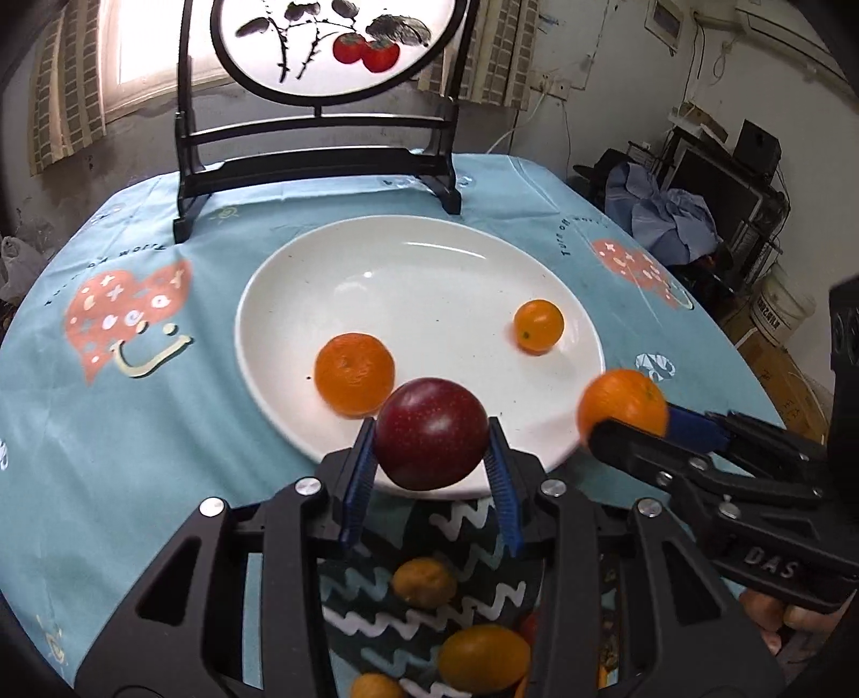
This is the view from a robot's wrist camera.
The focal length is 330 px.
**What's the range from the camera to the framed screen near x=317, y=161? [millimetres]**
I'd estimate 359 millimetres.

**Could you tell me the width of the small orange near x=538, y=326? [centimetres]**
Probably around 3.8 centimetres.

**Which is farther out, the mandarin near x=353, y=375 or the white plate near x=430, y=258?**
The white plate lies farther out.

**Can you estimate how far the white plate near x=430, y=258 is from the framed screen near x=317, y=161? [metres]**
My estimate is 0.217 metres.

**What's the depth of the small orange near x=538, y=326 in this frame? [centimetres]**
Roughly 22.7 centimetres from the viewpoint.

